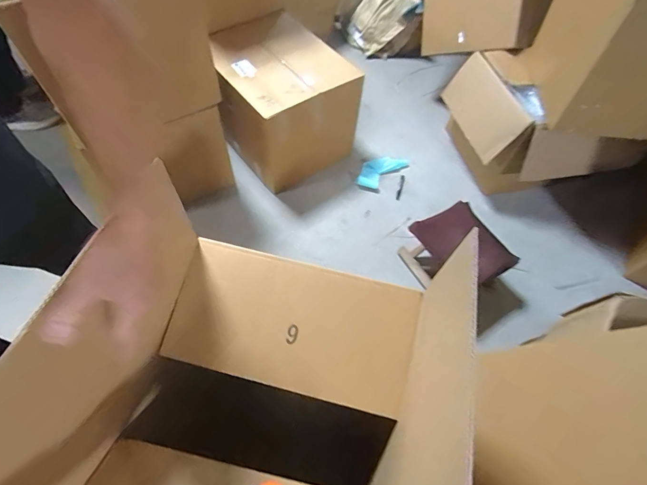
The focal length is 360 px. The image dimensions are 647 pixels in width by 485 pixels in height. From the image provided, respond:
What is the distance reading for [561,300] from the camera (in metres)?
1.342

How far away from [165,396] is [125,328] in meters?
0.275

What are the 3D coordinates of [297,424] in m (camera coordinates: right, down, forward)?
(-0.043, 0.297, 0.596)

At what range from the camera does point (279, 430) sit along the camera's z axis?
0.592 metres

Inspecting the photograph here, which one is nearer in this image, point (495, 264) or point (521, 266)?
point (495, 264)

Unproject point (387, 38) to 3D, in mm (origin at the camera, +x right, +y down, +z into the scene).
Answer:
(406, -1287, 2209)

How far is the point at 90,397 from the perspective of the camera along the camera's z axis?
47.4cm

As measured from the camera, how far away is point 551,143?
1.208 meters

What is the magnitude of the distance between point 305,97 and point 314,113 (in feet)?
0.205

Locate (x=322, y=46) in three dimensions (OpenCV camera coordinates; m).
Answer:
(-0.006, -0.780, 1.394)

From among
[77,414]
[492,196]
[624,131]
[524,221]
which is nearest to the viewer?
[77,414]

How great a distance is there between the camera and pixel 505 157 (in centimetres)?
130.1

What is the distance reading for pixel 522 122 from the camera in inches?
48.27

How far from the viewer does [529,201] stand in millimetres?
1557

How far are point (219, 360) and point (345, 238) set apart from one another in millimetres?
840

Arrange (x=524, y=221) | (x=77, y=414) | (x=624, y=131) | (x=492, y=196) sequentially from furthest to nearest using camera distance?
1. (x=492, y=196)
2. (x=524, y=221)
3. (x=624, y=131)
4. (x=77, y=414)

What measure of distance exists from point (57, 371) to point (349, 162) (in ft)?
4.386

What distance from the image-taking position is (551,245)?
1.450 m

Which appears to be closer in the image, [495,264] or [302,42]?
[495,264]

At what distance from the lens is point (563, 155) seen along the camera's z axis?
1.208 meters

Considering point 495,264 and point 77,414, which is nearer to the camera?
point 77,414

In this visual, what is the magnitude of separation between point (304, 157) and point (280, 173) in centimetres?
15.0

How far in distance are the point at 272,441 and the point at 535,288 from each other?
4.016ft
